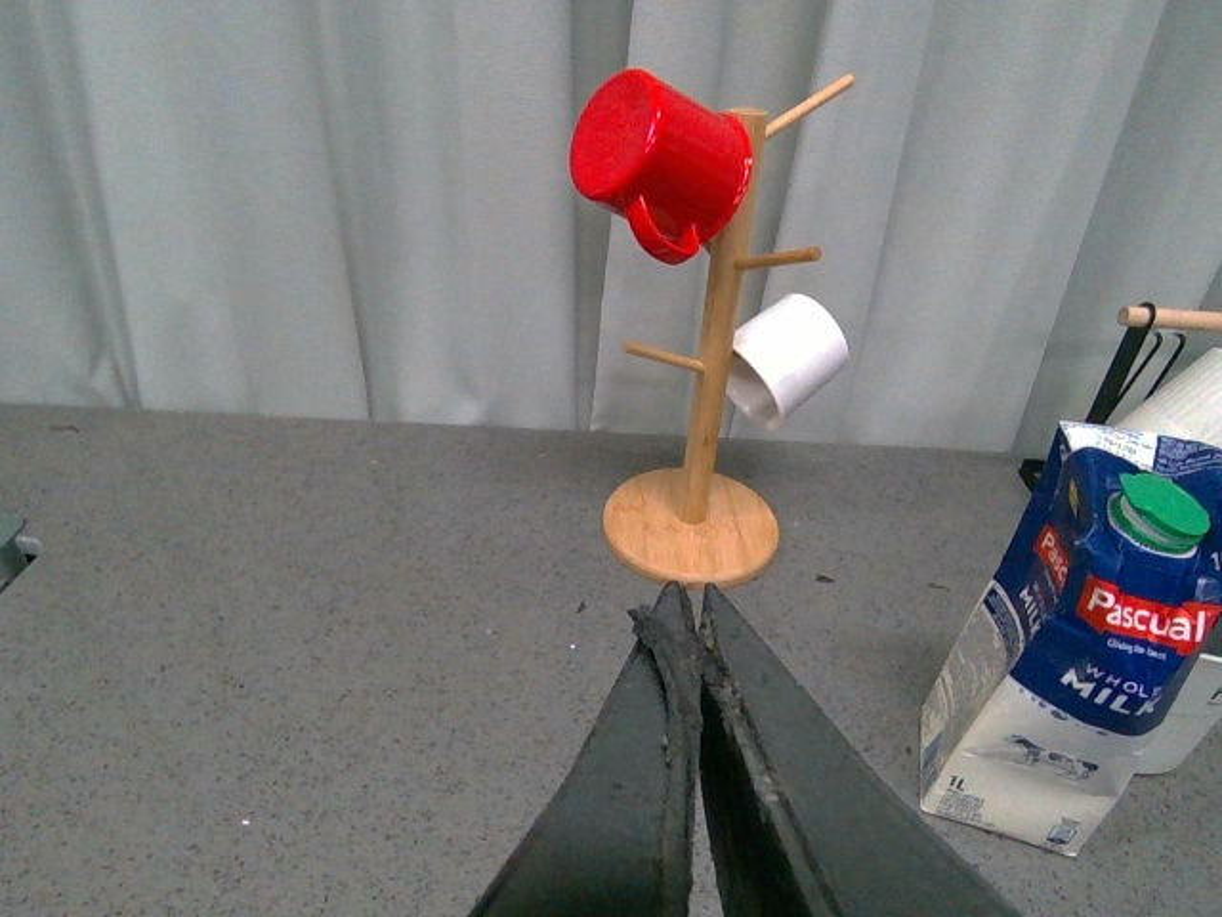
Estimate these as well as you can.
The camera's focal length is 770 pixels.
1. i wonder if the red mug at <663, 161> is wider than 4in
nope
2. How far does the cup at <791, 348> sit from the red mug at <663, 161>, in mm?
170mm
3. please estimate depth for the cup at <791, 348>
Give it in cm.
49.2cm
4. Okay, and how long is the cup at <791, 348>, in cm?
9.3cm
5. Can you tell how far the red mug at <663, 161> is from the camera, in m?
0.367m
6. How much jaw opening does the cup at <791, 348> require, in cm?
6.5cm
